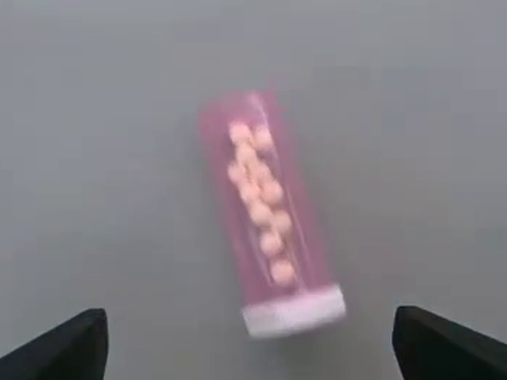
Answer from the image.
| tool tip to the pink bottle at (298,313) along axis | 0.9 cm |
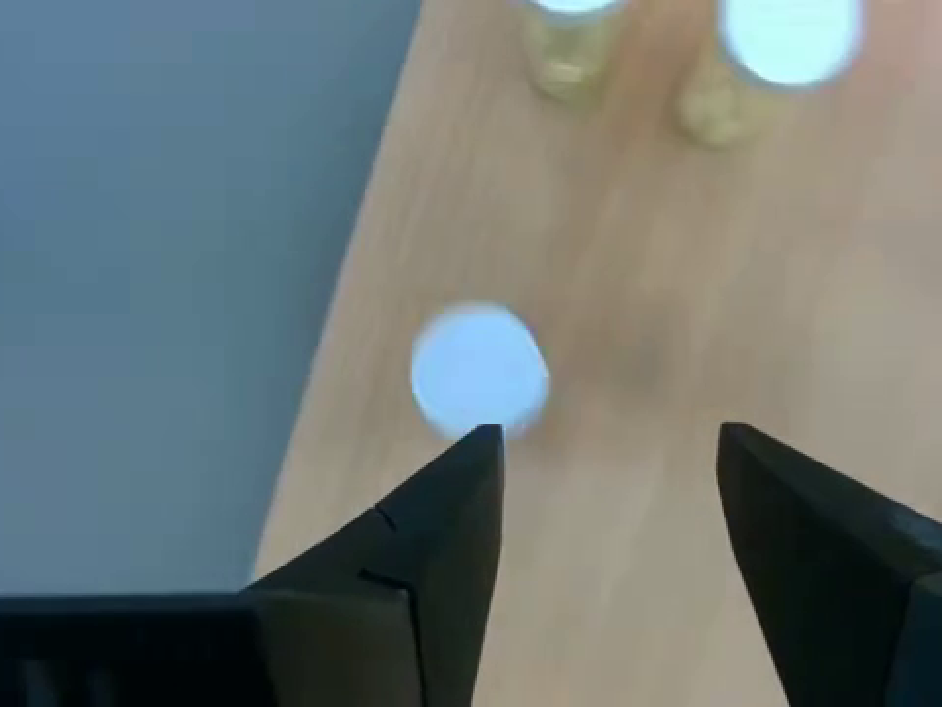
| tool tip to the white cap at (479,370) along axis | 1.9 cm |
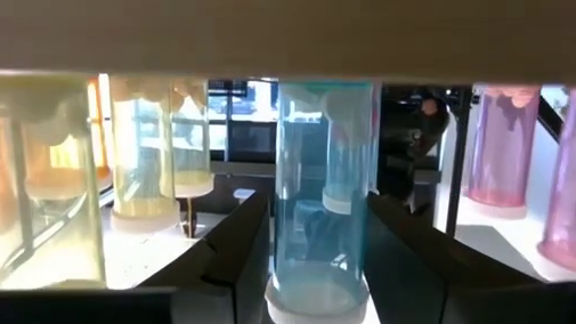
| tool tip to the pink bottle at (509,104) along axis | 6.2 cm |
